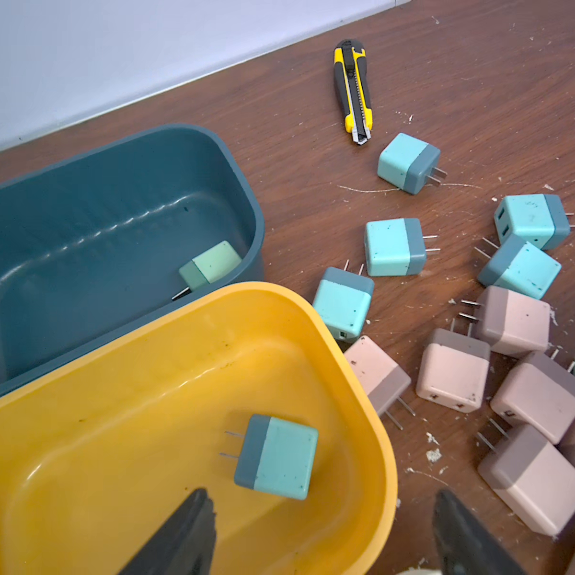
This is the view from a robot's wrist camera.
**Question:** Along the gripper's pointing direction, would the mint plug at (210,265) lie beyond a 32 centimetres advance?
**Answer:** No.

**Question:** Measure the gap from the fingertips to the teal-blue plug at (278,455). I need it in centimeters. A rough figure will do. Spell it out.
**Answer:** Eleven centimetres.

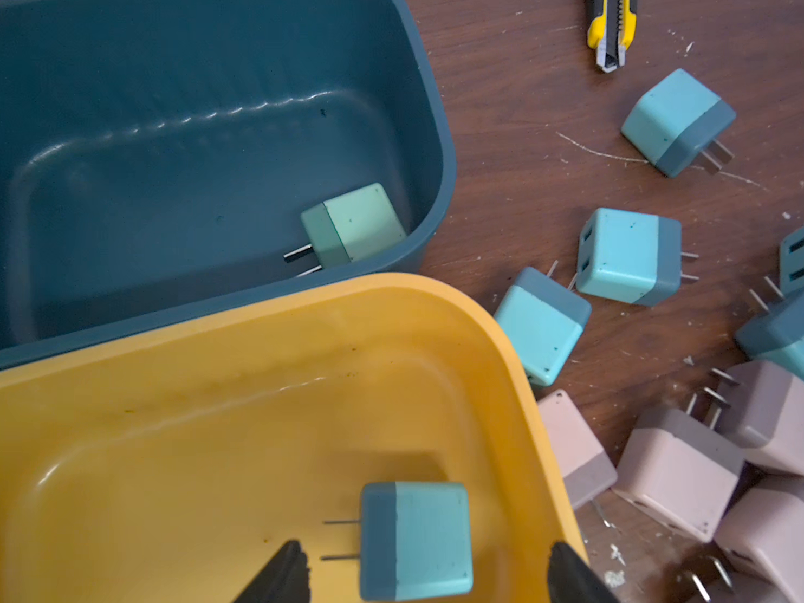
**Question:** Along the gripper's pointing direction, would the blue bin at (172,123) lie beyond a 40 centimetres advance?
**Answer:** No.

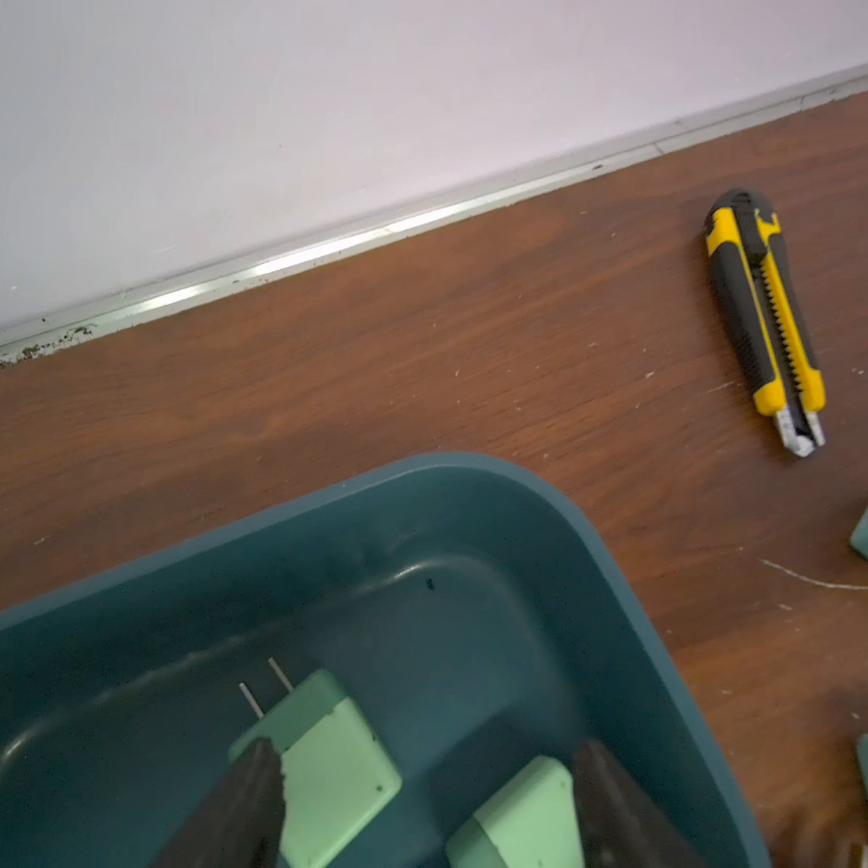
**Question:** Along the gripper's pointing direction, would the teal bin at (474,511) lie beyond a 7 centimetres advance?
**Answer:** Yes.

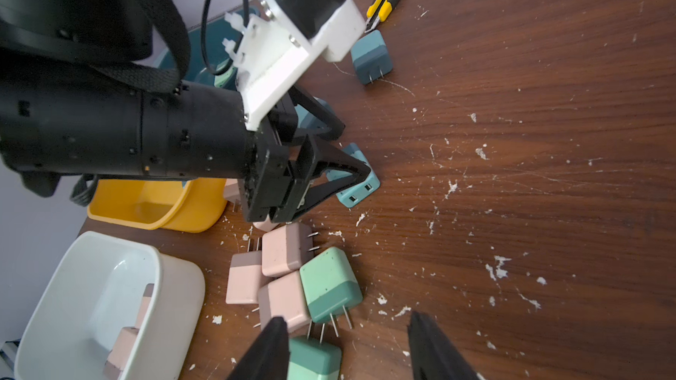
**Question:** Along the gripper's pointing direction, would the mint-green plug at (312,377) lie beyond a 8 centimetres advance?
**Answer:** No.

